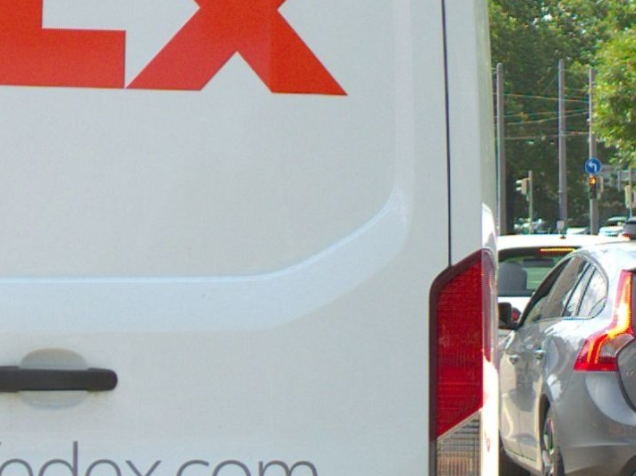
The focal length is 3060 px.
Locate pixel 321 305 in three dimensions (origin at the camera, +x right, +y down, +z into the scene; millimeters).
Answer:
(5, 109, 4956)

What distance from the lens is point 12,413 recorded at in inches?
193

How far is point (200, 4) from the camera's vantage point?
16.2 feet

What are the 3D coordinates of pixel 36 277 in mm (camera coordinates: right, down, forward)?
(-451, 63, 4892)

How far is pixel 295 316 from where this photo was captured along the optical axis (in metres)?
4.96

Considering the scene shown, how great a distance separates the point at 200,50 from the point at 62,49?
0.74ft

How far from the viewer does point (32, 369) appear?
15.9 ft

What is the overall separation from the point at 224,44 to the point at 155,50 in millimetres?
126

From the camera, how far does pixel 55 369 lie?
4.85m

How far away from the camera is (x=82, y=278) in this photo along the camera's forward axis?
16.1 feet

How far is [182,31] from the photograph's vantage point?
4.96 meters

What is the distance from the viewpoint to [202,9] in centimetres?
499

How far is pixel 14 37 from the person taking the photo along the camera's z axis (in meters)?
4.92

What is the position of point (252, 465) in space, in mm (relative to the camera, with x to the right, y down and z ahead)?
(-104, 363, 4908)

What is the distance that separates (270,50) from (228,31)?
89 millimetres

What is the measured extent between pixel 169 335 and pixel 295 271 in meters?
0.24
